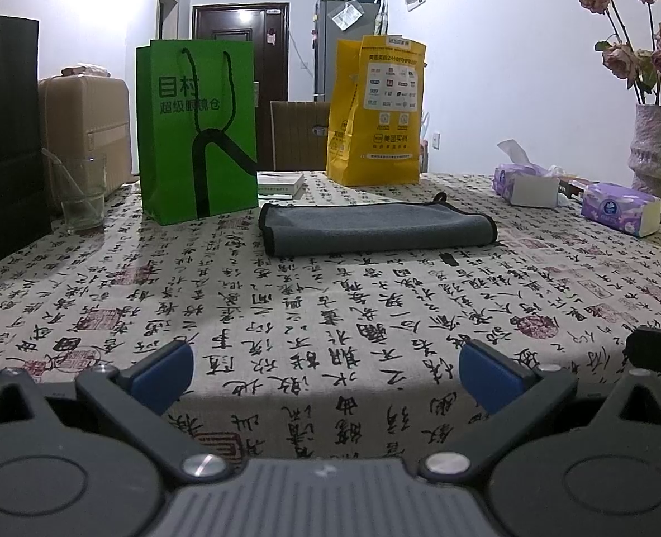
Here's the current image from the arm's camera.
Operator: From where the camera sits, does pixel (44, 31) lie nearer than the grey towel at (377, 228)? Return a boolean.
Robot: false
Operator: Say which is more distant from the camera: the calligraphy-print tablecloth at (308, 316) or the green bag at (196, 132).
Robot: The green bag is deeper.
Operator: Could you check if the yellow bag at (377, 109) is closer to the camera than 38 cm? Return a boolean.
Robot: false
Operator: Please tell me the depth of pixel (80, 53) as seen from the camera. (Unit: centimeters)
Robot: 232.4 cm from the camera.
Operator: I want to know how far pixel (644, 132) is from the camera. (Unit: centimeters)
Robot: That's 64.2 cm.
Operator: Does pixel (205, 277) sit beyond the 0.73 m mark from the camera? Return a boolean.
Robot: false
